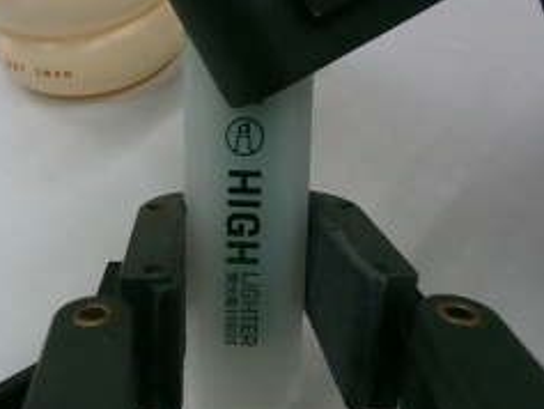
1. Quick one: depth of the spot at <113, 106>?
9.2 in.
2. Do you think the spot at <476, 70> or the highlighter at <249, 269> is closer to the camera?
The highlighter at <249, 269>.
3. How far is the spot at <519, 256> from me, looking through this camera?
7.2 in.
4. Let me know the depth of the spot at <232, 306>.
3.6 in.
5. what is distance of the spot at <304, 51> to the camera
3.0 in.
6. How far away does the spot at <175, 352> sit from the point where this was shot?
2.9 in.
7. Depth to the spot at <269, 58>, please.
3.0 in.
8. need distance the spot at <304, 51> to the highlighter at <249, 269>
1.6 in.
